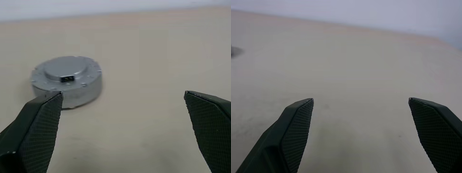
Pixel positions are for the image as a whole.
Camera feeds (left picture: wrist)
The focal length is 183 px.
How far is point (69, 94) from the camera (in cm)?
20.0
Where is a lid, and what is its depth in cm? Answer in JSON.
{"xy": [66, 68], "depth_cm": 21.9}
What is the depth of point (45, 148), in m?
0.073
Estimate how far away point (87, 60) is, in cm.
24.6
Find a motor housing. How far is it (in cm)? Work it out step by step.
Position in the image: (68, 96)
Endpoints: (31, 82), (102, 82)
Apparent size = 102 - 31 = 71 px
Actual size: about 8.3 cm
Depth = focal length * actual size / apparent size = 183 * 8.3 / 71 = 21.4 cm
